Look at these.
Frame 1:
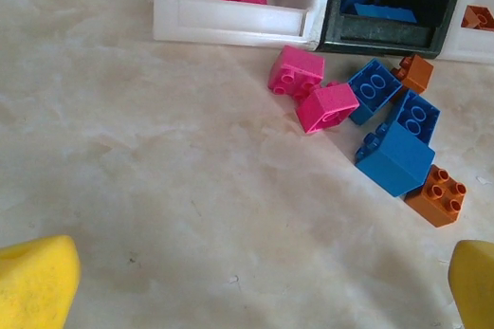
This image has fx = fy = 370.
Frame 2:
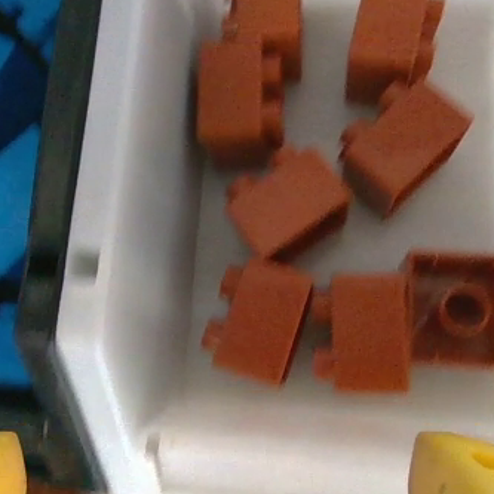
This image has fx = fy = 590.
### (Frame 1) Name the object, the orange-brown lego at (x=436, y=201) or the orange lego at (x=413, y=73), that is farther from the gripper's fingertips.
the orange lego

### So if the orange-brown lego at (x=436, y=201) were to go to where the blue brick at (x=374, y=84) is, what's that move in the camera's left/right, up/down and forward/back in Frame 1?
3.5 cm to the left, then 8.5 cm up, then 3.1 cm forward

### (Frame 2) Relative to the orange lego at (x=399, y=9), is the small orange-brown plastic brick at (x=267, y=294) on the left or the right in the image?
left

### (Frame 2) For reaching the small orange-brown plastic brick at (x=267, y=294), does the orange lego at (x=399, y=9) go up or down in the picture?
down

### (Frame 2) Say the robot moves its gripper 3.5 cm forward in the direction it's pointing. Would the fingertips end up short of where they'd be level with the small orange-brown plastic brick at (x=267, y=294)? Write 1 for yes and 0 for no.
1

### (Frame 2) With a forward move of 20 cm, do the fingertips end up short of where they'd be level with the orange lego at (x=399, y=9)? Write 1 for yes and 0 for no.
0

